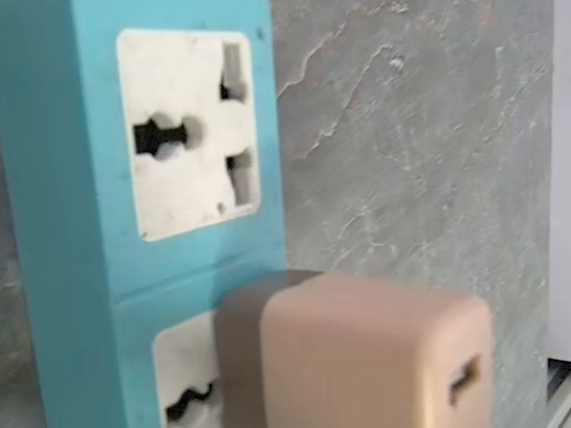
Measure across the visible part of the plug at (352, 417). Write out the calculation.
True span ≈ 4.8 cm
Endpoints: (224, 417), (490, 419)
Apparent span = sqrt((490 - 224)^2 + (419 - 417)^2) = 266 px
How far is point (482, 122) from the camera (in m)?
0.281
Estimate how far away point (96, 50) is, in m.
0.095
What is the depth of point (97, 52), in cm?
9.6
